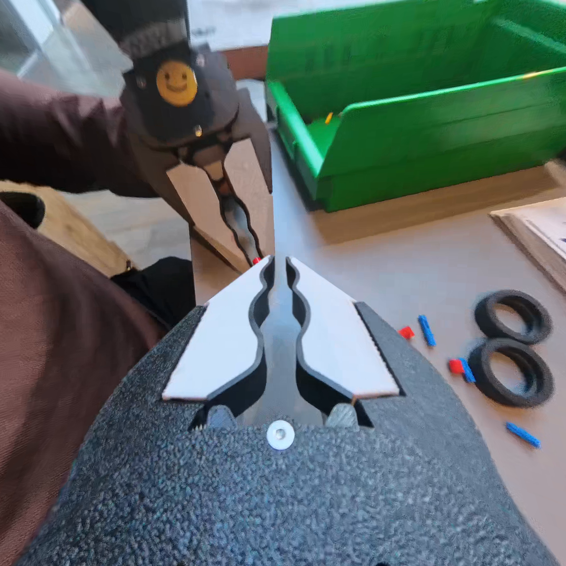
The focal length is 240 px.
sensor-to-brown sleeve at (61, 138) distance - 243 millimeters
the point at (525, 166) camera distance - 264 millimeters
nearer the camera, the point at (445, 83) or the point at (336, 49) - the point at (336, 49)
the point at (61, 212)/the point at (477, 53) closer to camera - the point at (477, 53)
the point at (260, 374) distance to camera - 72 millimeters
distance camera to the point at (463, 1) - 278 millimeters
